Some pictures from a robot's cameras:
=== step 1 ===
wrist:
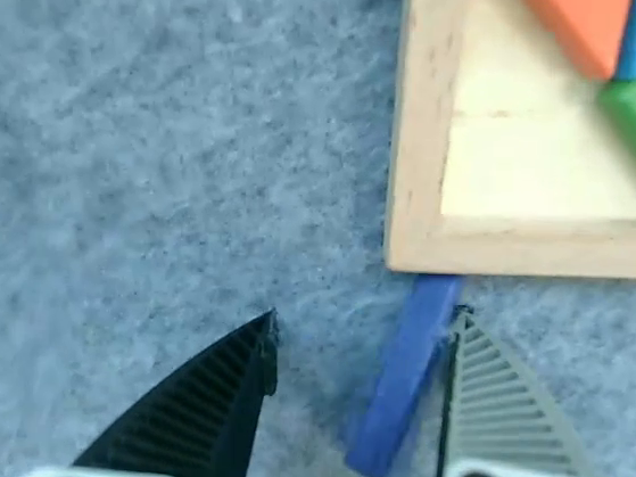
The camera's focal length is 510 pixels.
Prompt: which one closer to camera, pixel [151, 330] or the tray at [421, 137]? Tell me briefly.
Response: Pretty sure it's the tray at [421, 137].

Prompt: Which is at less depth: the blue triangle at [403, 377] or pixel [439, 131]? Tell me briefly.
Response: Pixel [439, 131] sits closer.

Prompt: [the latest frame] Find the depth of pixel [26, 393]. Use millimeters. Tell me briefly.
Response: 129 mm or so.

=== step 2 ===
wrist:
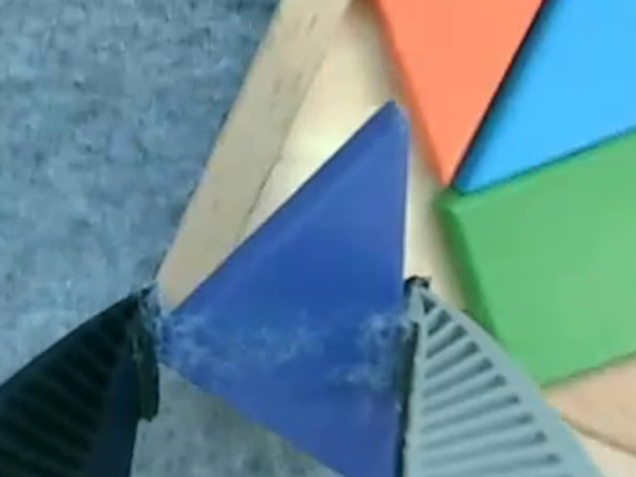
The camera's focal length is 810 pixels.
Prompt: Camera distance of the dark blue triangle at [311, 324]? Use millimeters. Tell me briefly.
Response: The dark blue triangle at [311, 324] sits about 116 mm away.

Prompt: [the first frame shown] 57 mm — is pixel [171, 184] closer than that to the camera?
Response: No.

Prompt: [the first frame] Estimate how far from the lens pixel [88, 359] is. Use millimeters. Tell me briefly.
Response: Approximately 125 mm.

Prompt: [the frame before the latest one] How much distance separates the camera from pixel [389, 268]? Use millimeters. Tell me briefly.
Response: Roughly 116 mm from the viewpoint.

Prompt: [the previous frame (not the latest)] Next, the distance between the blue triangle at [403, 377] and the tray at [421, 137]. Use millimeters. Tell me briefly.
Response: 56 mm or so.

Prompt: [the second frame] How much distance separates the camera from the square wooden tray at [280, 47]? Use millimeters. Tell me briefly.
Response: 124 mm or so.

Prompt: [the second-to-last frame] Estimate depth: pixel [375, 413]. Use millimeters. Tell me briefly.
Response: Estimated at 124 mm.

